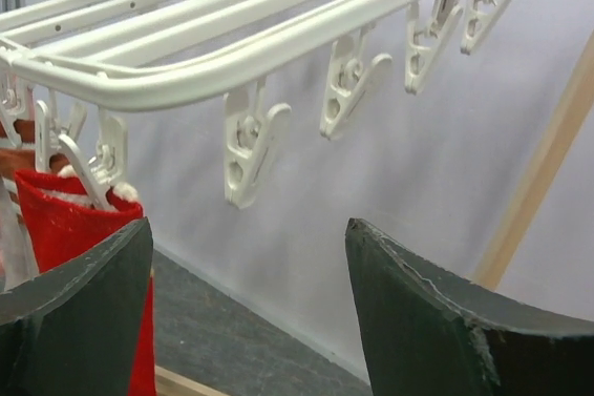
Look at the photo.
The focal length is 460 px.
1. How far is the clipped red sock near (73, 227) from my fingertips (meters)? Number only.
0.109
